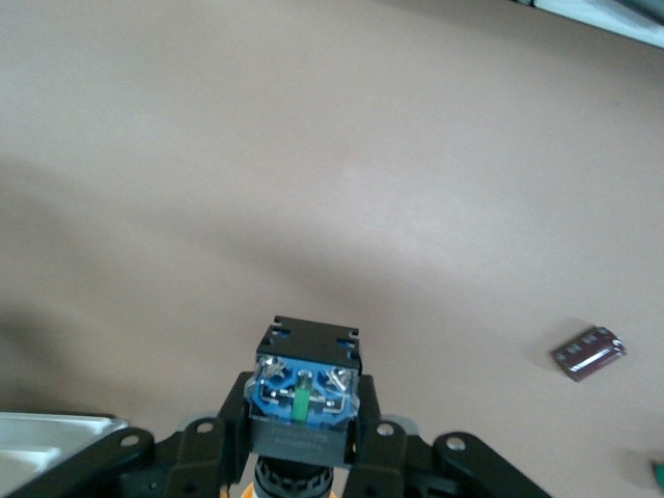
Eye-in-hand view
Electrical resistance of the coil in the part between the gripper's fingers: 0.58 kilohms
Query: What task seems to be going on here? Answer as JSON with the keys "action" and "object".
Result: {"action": "picking up or moving", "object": "small electrical part with a clear blue and black body"}
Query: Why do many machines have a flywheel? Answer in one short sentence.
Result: A flywheel stores rotational energy to keep the machine's speed steady.
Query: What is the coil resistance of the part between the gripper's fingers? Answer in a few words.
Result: 0.58 kilohms
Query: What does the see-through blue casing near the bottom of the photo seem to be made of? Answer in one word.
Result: Plastic
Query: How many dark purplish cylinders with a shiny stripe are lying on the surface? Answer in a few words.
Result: Just one
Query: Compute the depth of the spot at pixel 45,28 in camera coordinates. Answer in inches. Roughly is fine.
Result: about 17 inches
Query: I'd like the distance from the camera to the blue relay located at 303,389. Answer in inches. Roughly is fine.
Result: about 5 inches
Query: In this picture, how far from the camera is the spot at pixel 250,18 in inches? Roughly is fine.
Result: about 16 inches
